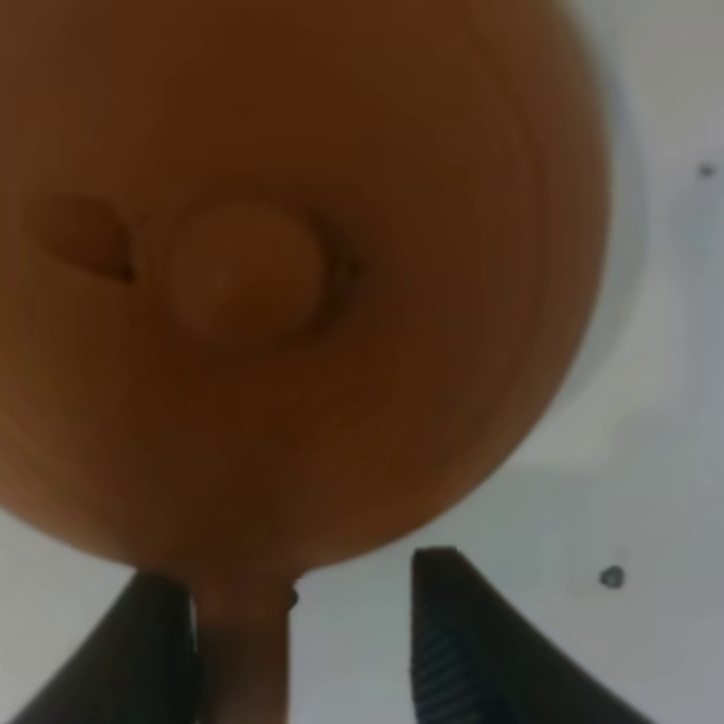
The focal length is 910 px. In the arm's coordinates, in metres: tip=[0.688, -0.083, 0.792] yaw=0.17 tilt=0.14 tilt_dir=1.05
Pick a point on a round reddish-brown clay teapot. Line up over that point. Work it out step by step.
Round reddish-brown clay teapot: at (168, 234)
Where the gripper would land: (263, 467)
Error right in the image ≈ -0.015 m
Error up in the image ≈ 0.047 m
Image right, in the arm's axes = (cos(yaw), sin(yaw)) = (cos(0.17), sin(0.17)) = (0.986, 0.169)
Image up, in the arm's axes = (-sin(yaw), cos(yaw)) = (-0.169, 0.986)
Move = error right × image right + error up × image up = -0.015 × (0.986, 0.169) + 0.047 × (-0.169, 0.986) = (-0.023, 0.044) m
Target = tip + move = (0.688, -0.083) + (-0.023, 0.044) = (0.665, -0.039) m
Distance to move = √((-0.023)² + 0.044²) = 0.050 m
Lined up to begin with (within 0.02 m)? 0.050 ≥ 0.02, so no
